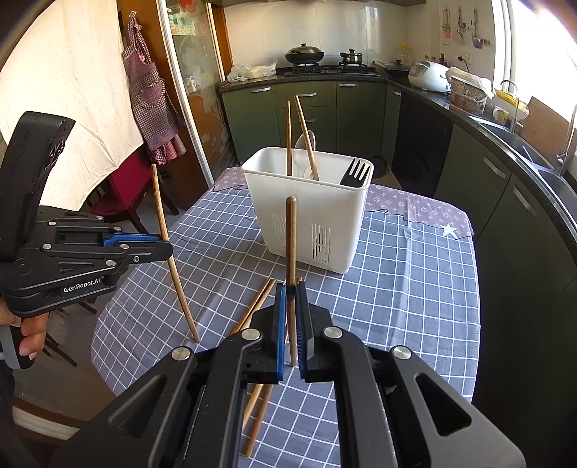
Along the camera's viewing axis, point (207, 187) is 142 centimeters out.
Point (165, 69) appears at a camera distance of 79 centimeters.
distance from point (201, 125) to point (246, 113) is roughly 49 centimeters
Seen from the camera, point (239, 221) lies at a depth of 42 centimeters.
